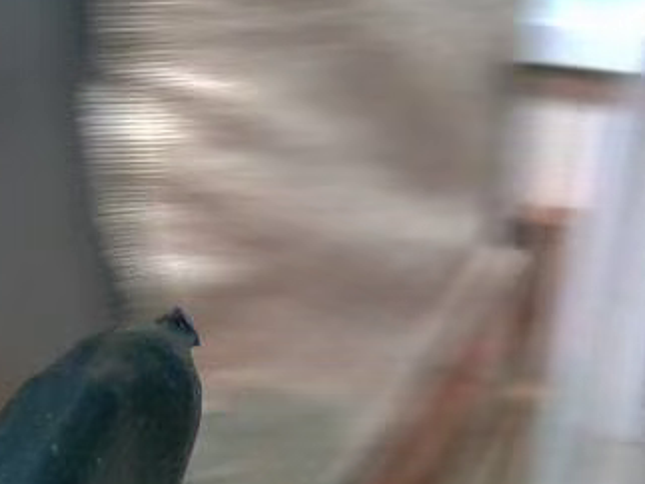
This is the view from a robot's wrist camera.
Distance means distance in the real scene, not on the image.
Query: Give me the direct distance from the spot at pixel 286,419 to the spot at pixel 522,331.
Result: About 19.4 inches
Query: Is the spot at pixel 528,373 more in the foreground than the spot at pixel 286,419? Answer yes or no.
Result: No
Query: Find the distance between the spot at pixel 256,245 and the camera.
Result: About 10.6 inches
Query: The spot at pixel 28,15 or the spot at pixel 276,433, which one's closer?
Result: The spot at pixel 28,15
Query: In this picture, how far from the camera is the spot at pixel 522,331?
Result: About 29.7 inches
Query: What distance separates the spot at pixel 574,181 from the camera?
Result: About 28.8 inches
